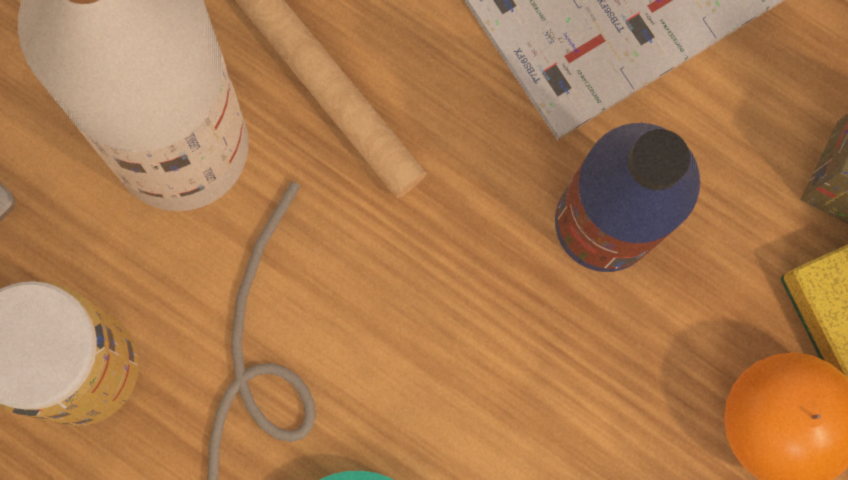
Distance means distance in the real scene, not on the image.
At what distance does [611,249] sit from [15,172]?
378mm

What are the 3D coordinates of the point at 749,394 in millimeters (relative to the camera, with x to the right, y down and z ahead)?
(191, 91, 802)

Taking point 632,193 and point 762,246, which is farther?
point 762,246

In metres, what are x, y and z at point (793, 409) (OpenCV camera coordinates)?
(0.212, 0.097, 0.786)

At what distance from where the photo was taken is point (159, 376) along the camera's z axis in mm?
849

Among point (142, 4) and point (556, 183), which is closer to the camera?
point (142, 4)

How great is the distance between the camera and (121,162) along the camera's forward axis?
2.459 feet

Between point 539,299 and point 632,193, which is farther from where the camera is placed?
point 539,299

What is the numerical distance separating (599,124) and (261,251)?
0.764ft

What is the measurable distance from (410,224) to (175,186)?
15.6cm

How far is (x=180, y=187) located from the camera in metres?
0.807

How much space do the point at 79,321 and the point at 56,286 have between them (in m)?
0.033

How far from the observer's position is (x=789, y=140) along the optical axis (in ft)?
2.925

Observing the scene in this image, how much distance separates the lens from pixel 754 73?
0.899m

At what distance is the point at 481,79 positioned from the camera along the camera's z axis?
0.891 m

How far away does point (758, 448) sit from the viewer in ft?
2.604

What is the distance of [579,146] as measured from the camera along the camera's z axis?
2.905 ft
